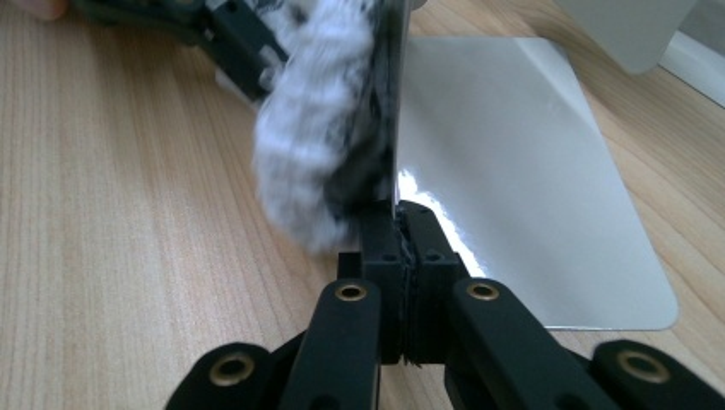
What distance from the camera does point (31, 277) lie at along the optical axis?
109 millimetres

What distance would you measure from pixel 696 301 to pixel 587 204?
0.041m

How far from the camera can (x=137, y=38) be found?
0.569ft

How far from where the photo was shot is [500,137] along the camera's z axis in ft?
0.478

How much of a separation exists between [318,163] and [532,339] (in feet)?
0.175

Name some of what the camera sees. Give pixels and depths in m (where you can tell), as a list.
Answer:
- upright grey metal plate [397, 103]
- cloth [320, 128]: 0.081 m

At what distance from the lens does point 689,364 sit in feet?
0.337

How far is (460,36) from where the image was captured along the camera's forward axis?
18.1 centimetres

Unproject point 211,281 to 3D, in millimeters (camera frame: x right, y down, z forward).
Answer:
(-45, 23, 111)

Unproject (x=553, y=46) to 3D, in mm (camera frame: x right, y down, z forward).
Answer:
(92, -76, 179)

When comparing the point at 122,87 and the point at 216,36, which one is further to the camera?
the point at 122,87

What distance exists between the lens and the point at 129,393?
0.309 ft

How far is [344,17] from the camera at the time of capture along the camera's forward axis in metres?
0.077

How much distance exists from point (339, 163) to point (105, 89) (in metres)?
0.129

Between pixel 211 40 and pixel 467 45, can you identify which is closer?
pixel 211 40

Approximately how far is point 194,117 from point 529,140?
5.22 inches

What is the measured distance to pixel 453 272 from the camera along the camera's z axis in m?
0.071
